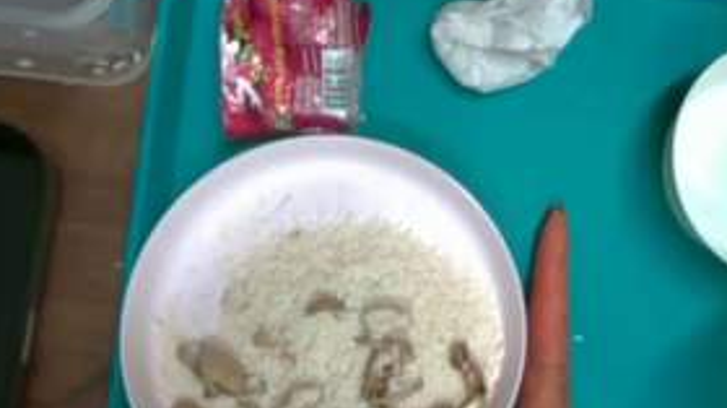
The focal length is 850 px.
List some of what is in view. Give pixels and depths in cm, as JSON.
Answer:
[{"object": "small orange carrot", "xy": [543, 380], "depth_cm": 39.4}, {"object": "white crumpled paper ball", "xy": [510, 16], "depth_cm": 38.3}, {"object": "larger round white plate", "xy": [172, 271], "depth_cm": 40.8}]

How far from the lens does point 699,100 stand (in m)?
0.392

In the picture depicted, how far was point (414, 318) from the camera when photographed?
408 millimetres

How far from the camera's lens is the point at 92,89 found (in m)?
0.426

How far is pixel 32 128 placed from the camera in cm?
42.5

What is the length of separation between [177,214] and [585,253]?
0.651ft

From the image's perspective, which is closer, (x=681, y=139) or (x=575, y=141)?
(x=681, y=139)

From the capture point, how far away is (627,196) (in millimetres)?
424

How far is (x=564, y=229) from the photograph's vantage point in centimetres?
41.0

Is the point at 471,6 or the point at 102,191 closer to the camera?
the point at 471,6

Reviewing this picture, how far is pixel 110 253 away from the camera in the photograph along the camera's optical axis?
1.386 feet

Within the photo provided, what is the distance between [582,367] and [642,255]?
65 mm

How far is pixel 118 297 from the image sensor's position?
0.421 metres

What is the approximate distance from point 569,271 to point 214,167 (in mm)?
183

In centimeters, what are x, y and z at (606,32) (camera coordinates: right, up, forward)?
(12.8, 9.0, 43.0)

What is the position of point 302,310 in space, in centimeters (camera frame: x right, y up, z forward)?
(-2.7, -5.0, 40.5)

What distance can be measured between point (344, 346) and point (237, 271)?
0.062 metres
